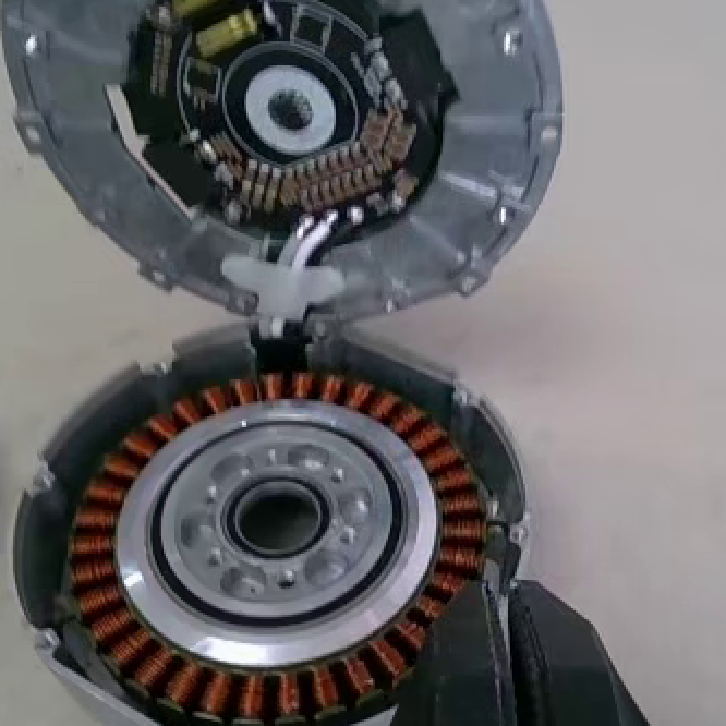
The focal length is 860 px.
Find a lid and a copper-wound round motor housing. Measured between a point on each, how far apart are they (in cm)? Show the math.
Lid: pixel (325, 136), depth ~ 14.8 cm
Copper-wound round motor housing: pixel (249, 657), depth ~ 13.9 cm
Offset across the image ~ 8.8 cm
Depth offset = 14.8 - 13.9 = 0.9 cm
Distance = sqrt(offset across the image**2 + depth offset**2) = sqrt(8.8**2 + 0.9**2) = 8.8 cm
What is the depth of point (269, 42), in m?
0.136
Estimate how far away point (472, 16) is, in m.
0.127
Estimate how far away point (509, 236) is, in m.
0.155
